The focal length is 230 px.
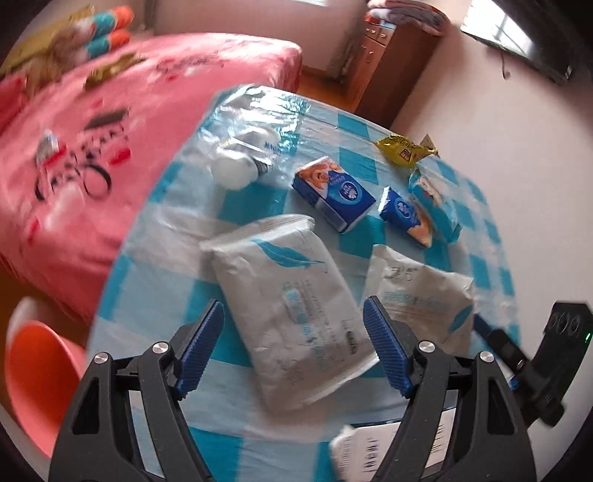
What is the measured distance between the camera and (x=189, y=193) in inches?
7.65

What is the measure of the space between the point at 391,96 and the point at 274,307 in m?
1.702

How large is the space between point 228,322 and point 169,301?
0.047m

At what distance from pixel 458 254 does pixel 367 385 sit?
0.230 meters

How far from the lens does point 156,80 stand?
50.7 centimetres

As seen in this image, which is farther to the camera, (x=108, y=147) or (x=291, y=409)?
(x=108, y=147)

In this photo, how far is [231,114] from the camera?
27.0cm

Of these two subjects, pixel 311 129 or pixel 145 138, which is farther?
pixel 145 138

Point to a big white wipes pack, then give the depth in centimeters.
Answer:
(293, 308), 14.8 centimeters

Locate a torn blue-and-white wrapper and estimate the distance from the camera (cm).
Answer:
(437, 200), 25.1 cm

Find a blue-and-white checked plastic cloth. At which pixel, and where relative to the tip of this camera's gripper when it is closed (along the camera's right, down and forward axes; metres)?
(156, 282), offset (-0.104, -0.004, 0.018)

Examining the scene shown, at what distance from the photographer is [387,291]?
171 millimetres

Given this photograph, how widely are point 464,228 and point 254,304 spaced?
13.87 inches

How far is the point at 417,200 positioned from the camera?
0.255 metres

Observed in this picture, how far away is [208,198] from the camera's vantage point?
0.197m

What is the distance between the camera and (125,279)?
14.1 centimetres

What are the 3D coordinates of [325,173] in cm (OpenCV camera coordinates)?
(3.2, -6.8, 21.5)

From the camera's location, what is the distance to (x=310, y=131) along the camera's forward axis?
0.967 feet

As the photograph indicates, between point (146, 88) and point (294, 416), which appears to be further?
point (146, 88)

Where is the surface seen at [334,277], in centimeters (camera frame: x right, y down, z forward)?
(3.1, 2.6, 16.4)
